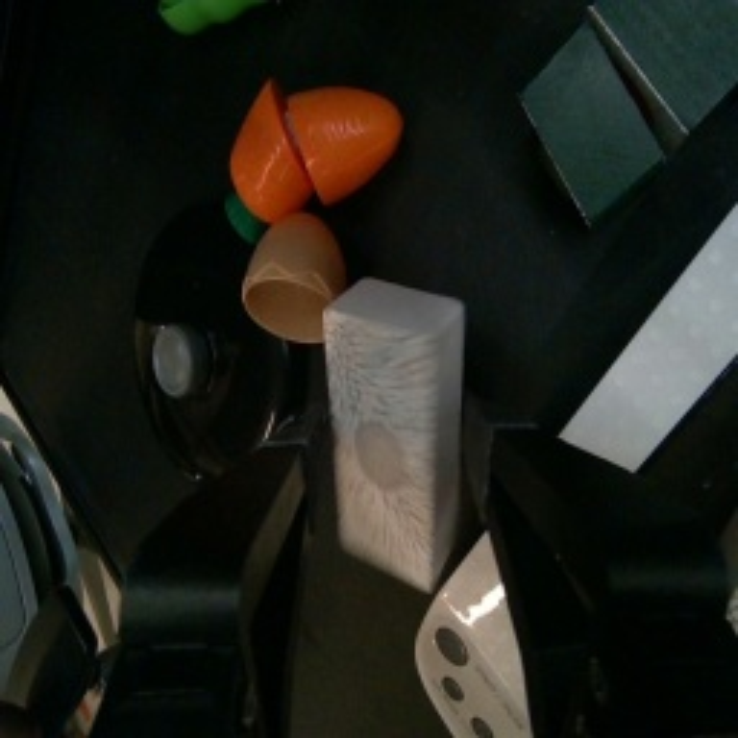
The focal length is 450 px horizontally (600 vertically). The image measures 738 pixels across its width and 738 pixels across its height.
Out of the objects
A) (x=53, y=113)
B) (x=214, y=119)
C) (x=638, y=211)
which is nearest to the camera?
(x=638, y=211)

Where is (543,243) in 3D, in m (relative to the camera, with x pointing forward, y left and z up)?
(0.165, -0.064, 0.035)

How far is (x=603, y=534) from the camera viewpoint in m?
0.074

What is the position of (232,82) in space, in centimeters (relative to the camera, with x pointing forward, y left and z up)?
(23.0, 7.0, 11.1)

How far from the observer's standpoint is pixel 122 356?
0.973ft

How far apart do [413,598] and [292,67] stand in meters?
0.193

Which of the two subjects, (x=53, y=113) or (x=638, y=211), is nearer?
(x=638, y=211)

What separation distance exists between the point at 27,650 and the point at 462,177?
70.3cm

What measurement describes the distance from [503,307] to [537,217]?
0.027 meters

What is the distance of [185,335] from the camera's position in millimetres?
228

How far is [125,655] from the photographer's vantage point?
71mm

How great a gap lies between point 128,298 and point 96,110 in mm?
93

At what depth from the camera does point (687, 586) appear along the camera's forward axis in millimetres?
71

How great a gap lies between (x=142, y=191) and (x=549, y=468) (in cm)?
26.7

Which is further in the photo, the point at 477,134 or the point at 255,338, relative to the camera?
the point at 255,338

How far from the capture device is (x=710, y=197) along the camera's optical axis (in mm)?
138

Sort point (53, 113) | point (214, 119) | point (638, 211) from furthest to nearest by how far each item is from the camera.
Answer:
point (53, 113)
point (214, 119)
point (638, 211)

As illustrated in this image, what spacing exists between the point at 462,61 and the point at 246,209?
4.02 inches

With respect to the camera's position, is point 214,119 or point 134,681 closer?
point 134,681

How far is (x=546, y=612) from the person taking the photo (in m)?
0.105

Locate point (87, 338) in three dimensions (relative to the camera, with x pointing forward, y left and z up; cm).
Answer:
(31.4, 19.6, 1.7)

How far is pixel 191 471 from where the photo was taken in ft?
0.853

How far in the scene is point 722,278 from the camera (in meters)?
0.117
